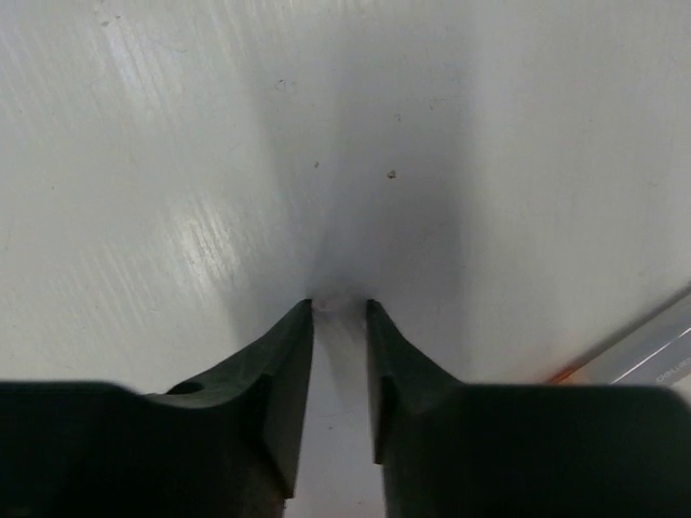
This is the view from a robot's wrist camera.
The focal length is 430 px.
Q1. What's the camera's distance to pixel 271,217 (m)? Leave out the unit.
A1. 0.134

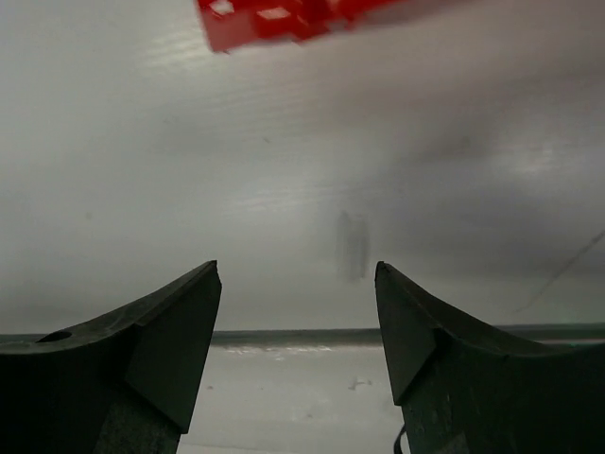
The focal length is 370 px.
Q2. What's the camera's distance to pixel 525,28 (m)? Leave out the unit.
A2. 0.152

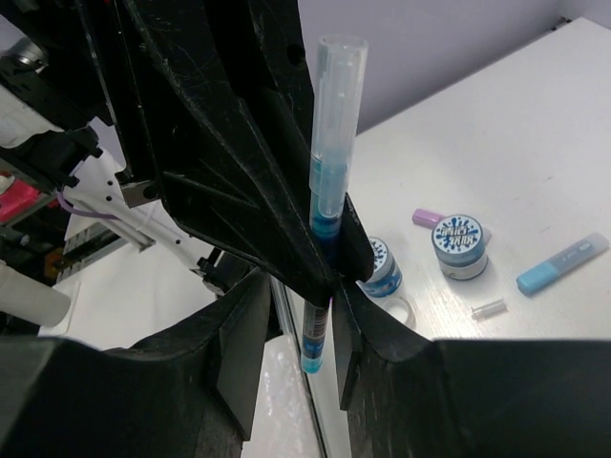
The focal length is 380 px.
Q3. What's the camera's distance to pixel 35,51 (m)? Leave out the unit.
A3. 0.210

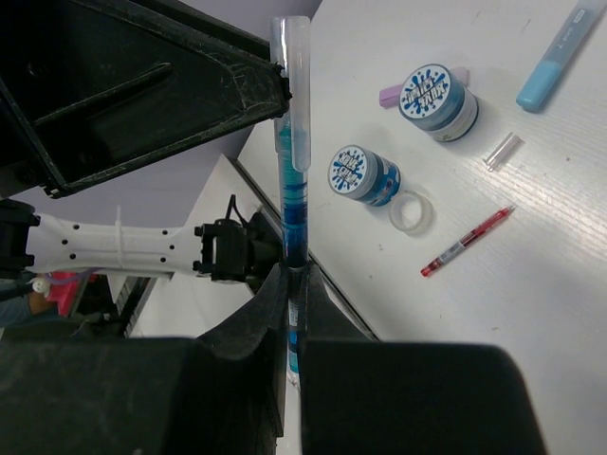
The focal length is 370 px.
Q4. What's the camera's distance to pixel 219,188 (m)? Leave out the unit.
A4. 0.770

